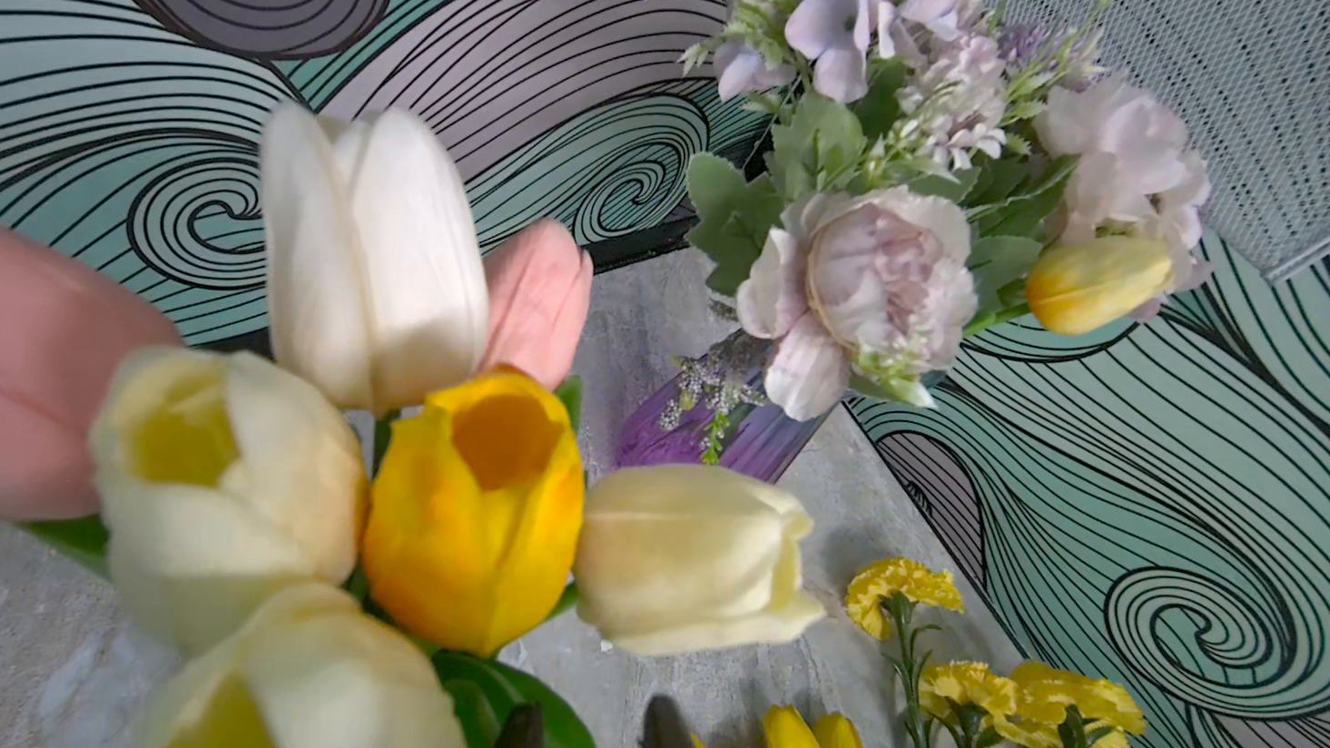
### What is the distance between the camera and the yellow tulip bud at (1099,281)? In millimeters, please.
232 mm

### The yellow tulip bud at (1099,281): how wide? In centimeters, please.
3.1 cm

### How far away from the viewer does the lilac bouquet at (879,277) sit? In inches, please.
6.6 in

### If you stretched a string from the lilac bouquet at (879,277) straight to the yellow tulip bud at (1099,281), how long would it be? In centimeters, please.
13.2 cm

